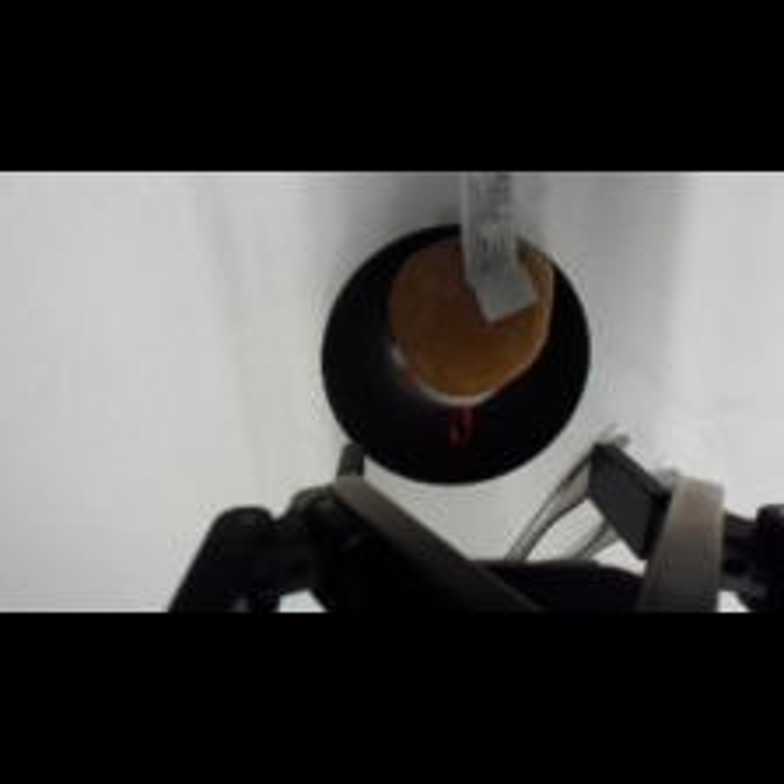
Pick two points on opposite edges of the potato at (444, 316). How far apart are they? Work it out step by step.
Real span ≈ 9.5 cm
Edge pixels: (388, 312), (549, 326)
Span in pixels = √((549 − 388)² + (326 − 312)²) = 162 px
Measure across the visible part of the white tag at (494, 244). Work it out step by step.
Real span ≈ 2.6 cm
Edge pixels: (464, 250), (515, 240)
Span in pixels = √((515 − 464)² + (250 − 240)²) = 52 px
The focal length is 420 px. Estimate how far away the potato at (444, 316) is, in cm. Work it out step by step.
Depth = focal length × real span ÷ span in pixels = 420 × 9.5 ÷ 162 = 24.6 cm
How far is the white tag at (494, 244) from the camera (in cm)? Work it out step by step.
Depth = focal length × real span ÷ span in pixels = 420 × 2.6 ÷ 52 = 21.0 cm
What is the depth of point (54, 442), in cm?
36.5
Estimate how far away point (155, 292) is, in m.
0.327
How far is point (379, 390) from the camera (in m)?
0.327
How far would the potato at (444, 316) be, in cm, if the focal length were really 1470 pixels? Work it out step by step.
Depth = focal length × real span ÷ span in pixels = 1470 × 9.5 ÷ 162 = 86.2 cm
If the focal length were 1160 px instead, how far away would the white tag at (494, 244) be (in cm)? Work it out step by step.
Depth = focal length × real span ÷ span in pixels = 1160 × 2.6 ÷ 52 = 58.0 cm
